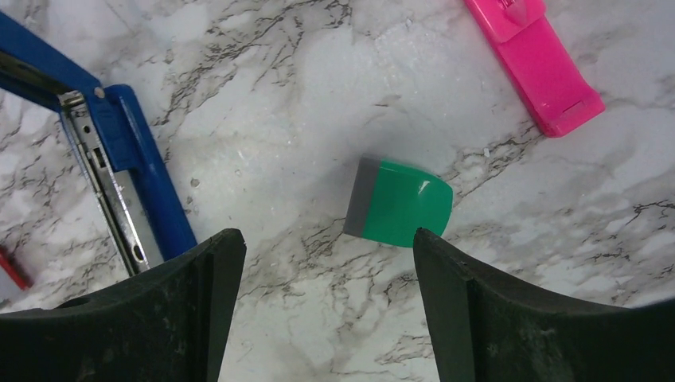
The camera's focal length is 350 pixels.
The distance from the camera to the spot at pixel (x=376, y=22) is 17.8 centimeters.
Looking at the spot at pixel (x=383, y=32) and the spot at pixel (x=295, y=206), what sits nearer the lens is the spot at pixel (x=383, y=32).
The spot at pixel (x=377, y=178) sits 17.5 centimeters from the camera.
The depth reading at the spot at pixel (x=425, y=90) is 18.4 centimeters.
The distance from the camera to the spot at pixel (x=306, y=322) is 22.3 centimeters.
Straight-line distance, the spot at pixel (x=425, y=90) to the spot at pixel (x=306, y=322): 15.9 centimeters.
